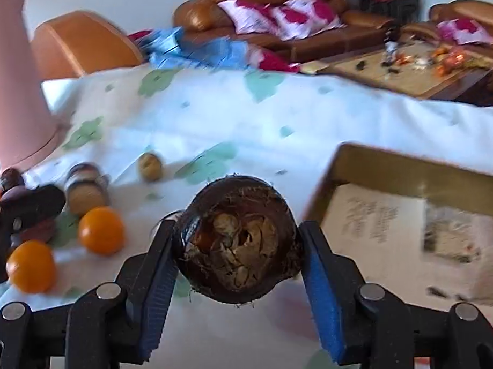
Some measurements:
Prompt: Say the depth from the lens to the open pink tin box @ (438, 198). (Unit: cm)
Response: 24.7 centimetres

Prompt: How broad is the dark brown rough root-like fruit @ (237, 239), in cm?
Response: 4.1 centimetres

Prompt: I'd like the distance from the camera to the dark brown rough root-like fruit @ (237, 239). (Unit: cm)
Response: 9.6 centimetres

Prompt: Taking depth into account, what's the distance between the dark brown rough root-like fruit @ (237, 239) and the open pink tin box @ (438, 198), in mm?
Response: 232 millimetres

